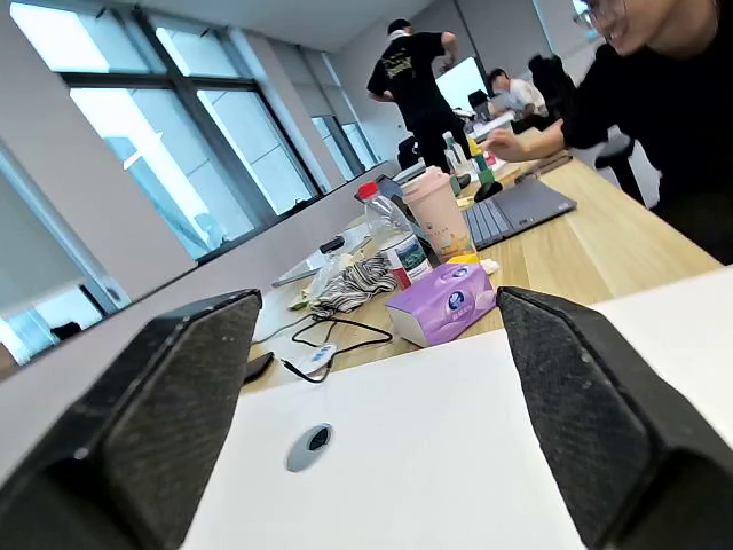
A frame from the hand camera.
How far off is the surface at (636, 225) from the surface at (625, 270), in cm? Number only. 12.8
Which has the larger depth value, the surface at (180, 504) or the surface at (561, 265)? surface at (561, 265)
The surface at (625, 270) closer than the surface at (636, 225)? Yes
